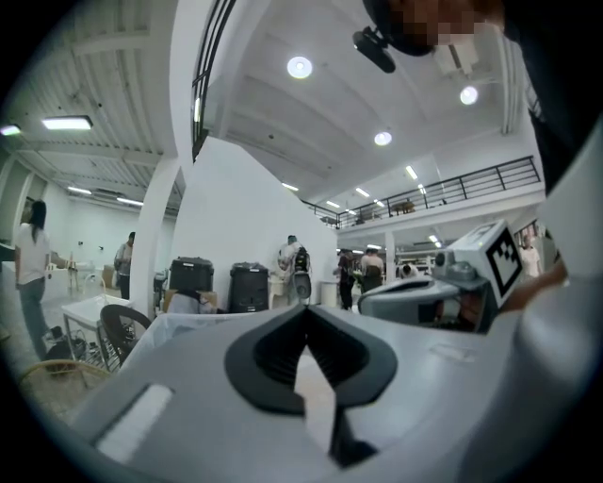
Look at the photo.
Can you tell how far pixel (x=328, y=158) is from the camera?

Along the camera's viewing axis, pixel (x=328, y=158) is 6.04 meters out.

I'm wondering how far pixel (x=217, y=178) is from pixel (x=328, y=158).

The straight-line distance between pixel (x=328, y=158) and pixel (x=217, y=178) is 5.19 meters.

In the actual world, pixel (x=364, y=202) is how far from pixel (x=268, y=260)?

Straight-line distance, pixel (x=364, y=202) to pixel (x=268, y=260): 8.19 meters.

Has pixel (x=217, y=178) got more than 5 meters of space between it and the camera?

No.

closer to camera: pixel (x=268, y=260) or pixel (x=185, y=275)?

Looking at pixel (x=268, y=260) and pixel (x=185, y=275), the camera sits closer to pixel (x=185, y=275).

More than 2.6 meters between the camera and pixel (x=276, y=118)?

Yes.

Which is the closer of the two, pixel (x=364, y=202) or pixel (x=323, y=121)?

Of pixel (x=364, y=202) and pixel (x=323, y=121), the camera is closer to pixel (x=323, y=121).

